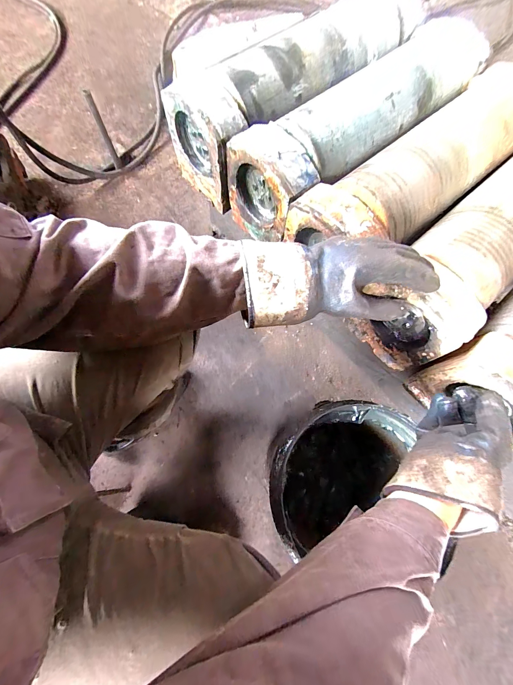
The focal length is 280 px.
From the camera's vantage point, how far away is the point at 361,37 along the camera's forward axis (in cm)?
55.3

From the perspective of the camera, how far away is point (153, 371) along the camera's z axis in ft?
1.254

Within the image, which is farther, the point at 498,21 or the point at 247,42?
the point at 498,21

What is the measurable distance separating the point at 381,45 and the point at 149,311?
27.31 inches

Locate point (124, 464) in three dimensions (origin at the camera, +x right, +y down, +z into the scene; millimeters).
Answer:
(-358, 332, 727)

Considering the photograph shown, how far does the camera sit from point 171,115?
0.521 m

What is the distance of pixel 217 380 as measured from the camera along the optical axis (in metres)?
0.822

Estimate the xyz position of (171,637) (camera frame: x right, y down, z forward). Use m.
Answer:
(-0.081, 0.279, 0.246)

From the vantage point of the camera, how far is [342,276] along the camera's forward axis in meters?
0.321

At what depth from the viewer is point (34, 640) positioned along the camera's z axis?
0.168 metres

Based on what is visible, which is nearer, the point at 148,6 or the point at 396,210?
the point at 396,210

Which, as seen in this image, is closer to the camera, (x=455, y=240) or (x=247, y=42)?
(x=455, y=240)

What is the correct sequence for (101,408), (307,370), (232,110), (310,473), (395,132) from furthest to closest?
(307,370) > (310,473) > (395,132) > (232,110) > (101,408)

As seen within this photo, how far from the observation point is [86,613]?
0.873 ft

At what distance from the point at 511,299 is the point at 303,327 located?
0.500 m

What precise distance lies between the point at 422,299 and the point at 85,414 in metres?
0.482

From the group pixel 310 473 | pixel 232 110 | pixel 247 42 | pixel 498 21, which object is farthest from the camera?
pixel 498 21

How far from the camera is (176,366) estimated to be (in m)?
0.398

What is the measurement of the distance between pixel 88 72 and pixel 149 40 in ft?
0.854

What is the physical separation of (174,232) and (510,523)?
1.062 m

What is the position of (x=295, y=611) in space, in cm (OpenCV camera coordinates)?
(3.0, 21.2, 20.9)

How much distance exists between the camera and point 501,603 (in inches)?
26.66

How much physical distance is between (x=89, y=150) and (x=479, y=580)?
1.752 meters
